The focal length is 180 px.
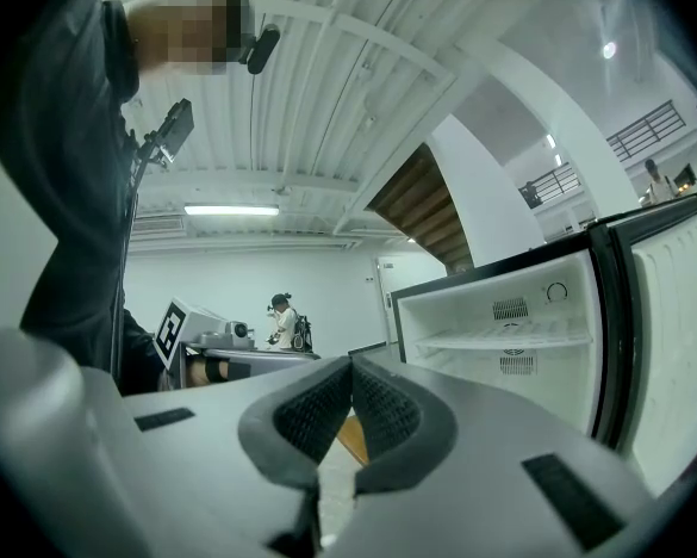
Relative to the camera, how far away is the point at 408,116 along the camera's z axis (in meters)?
1.302

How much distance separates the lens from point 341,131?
5.074ft

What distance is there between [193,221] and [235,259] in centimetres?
99.3

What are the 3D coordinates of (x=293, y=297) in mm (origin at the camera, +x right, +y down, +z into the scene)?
(-1018, 347, 3286)

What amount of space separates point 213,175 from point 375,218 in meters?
2.484

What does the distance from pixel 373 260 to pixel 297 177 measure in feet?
8.441

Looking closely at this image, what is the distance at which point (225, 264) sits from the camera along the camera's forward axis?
115.28 inches

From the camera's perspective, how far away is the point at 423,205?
2389mm

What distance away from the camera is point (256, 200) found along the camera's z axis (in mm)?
2353

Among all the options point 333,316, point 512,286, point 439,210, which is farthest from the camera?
point 333,316

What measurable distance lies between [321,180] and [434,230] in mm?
1922

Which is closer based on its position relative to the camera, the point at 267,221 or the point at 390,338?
the point at 267,221

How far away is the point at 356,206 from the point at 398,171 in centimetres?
77.9

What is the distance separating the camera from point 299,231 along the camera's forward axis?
138.48 inches

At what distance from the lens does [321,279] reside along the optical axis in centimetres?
356.8

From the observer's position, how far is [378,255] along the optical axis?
422.5 centimetres

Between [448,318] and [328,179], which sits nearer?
[448,318]

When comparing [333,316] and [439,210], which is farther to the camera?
[333,316]

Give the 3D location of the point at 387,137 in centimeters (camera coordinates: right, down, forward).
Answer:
(41.5, -149.6, 159.0)

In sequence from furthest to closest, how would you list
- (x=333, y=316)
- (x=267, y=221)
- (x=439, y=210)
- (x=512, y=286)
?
(x=333, y=316) → (x=267, y=221) → (x=439, y=210) → (x=512, y=286)

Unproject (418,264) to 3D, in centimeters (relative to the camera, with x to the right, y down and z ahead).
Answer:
(187.6, -39.0, 462.6)

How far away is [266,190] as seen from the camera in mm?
2192

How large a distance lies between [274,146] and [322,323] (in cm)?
289.7
